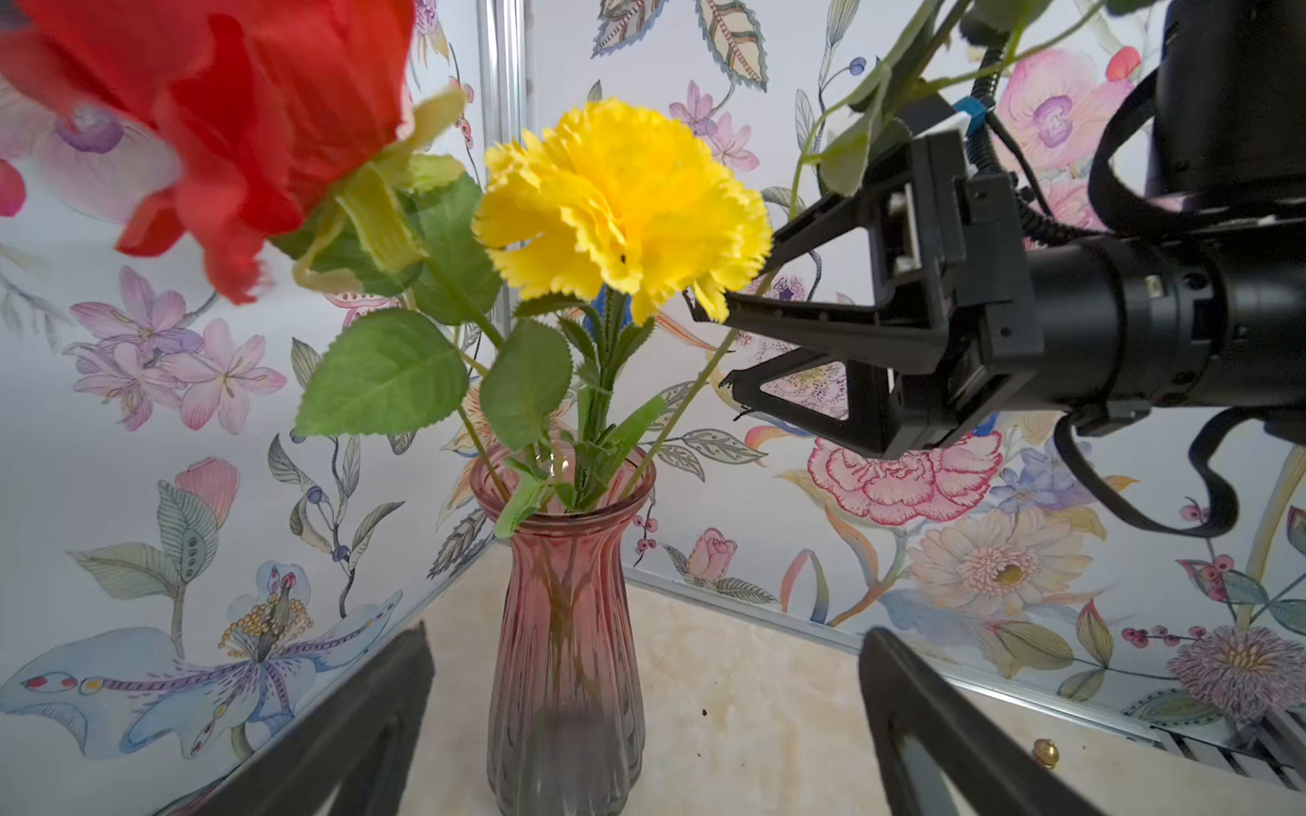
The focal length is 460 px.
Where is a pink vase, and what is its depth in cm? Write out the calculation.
Location: (564, 752)
Edge pixels: (501, 630), (631, 636)
Size in pixels = √((631 - 501)² + (636 - 630)²) = 130 px
Physical size ≈ 7.6 cm
Distance from the camera = focal length · physical size / size in pixels = 460 · 7.6 / 130 = 26.9 cm
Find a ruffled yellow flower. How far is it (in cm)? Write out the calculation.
Location: (623, 208)
Edge pixels: (490, 181), (770, 242)
Size in pixels = √((770 - 490)² + (242 - 181)²) = 287 px
Physical size ≈ 7.1 cm
Distance from the camera = focal length · physical size / size in pixels = 460 · 7.1 / 287 = 11.4 cm
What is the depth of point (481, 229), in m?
0.115
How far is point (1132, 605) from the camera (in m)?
0.403
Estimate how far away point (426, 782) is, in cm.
30.3
